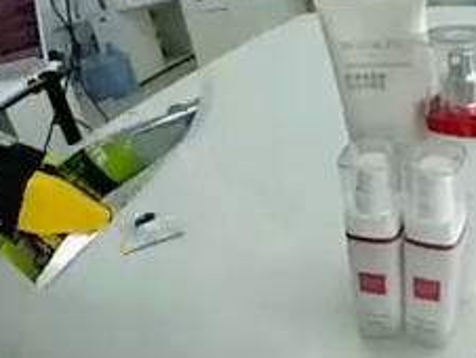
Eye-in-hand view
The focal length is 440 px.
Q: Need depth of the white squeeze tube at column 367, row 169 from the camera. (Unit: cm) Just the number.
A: 19.7
